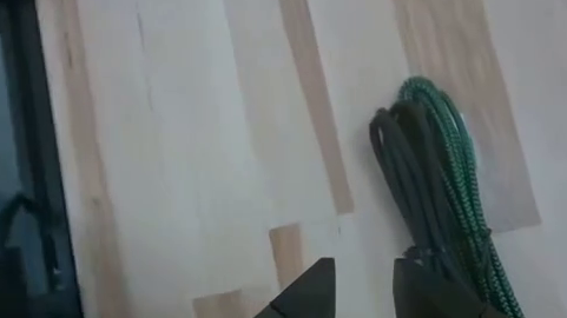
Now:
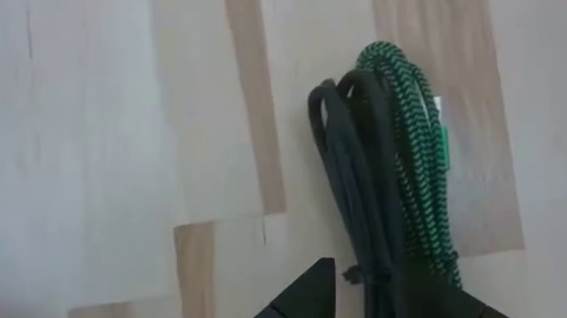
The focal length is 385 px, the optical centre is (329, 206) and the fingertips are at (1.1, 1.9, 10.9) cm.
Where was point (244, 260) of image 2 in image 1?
[325, 251]
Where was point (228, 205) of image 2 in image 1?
[308, 210]
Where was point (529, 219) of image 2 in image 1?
[543, 201]
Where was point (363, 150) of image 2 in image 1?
[415, 160]
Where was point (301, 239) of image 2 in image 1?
[367, 231]
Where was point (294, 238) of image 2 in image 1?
[362, 230]
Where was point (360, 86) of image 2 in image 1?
[405, 109]
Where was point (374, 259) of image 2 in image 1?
[429, 238]
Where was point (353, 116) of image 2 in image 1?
[405, 136]
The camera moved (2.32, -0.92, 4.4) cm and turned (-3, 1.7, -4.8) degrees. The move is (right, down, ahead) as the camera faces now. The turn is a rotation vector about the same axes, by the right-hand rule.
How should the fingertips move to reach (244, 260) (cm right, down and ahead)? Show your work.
Same point in image 1: (325, 251)
Lens distortion: small
With the camera's turn undone = (325, 251) rotated by (3, -1.7, 4.8) degrees = (311, 230)
Parallax in x = 311 - 244 = 67 px
Pixels from centre = 311 - 329 = -18 px
Depth = (focal length * move right - pixels from centre * move ahead) / parallax = (385 * 2.32 - (-18) * 4.4) / 67 = (893.2 - (-79.2)) / 67 = 972.4 / 67 = 14.5 cm
Right of the camera = (x - centre x) * depth / focal length = (244 - 329) * 14.5 / 385 = -3.2 cm
Down from the camera = (y - centre y) * depth / focal length = (260 - 206) * 14.5 / 385 = 2.0 cm
From the fingertips = (right, down, depth) - fingertips = (-3.2, 2.0, 14.5) - (1.1, 1.9, 10.9) = (-4.3, 0.1, 3.6) cm
Between the fingers? no
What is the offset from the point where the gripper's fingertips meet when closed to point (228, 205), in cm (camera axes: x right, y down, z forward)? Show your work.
Same point in image 1: (308, 210)
Lens distortion: small
With the camera's turn undone = (308, 210) rotated by (3, -1.7, 4.8) degrees = (297, 188)
Parallax in x = 297 - 228 = 69 px
Pixels from centre = 297 - 329 = -32 px
Depth = (focal length * move right - pixels from centre * move ahead) / parallax = (385 * 2.32 - (-32) * 4.4) / 69 = (893.2 - (-140.8)) / 69 = 1034 / 69 = 15.0 cm
Right of the camera = (x - centre x) * depth / focal length = (228 - 329) * 15.0 / 385 = -3.9 cm
Down from the camera = (y - centre y) * depth / focal length = (205 - 206) * 15.0 / 385 = 0.0 cm
From the fingertips = (right, down, depth) - fingertips = (-3.9, 0.0, 15.0) - (1.1, 1.9, 10.9) = (-5.0, -1.9, 4.1) cm
Between the fingers? no
